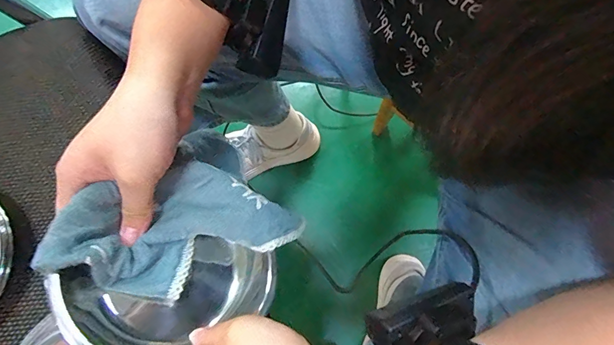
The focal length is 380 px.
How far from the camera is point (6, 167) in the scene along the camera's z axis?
500 millimetres

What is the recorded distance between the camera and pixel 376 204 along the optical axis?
82.9 centimetres

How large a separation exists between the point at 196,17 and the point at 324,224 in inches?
24.04

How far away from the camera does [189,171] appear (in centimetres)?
28.2

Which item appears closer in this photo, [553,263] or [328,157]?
[553,263]

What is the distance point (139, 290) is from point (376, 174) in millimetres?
658

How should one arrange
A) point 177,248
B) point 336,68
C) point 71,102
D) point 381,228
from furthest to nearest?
1. point 381,228
2. point 71,102
3. point 336,68
4. point 177,248

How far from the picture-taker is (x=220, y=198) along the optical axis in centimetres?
28.5

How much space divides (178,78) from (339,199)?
61.7cm

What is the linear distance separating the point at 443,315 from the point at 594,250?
5.91 inches

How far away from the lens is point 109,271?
237 millimetres

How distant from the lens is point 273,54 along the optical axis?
317 millimetres

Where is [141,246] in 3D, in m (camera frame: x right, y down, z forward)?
(-0.112, 0.050, 0.255)

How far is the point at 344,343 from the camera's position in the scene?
73.5 cm

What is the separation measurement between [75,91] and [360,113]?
1.840ft

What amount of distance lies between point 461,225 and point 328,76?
228mm

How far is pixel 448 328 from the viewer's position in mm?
224

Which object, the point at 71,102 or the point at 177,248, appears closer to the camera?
the point at 177,248

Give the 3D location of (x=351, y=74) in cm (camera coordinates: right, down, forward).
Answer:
(5.3, -11.7, 45.1)

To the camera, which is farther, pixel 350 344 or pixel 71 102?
pixel 350 344

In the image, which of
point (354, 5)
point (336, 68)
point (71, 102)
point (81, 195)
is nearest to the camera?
point (81, 195)

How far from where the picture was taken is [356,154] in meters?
0.85

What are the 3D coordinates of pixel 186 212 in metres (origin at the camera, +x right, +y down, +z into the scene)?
(-0.087, 0.029, 0.273)
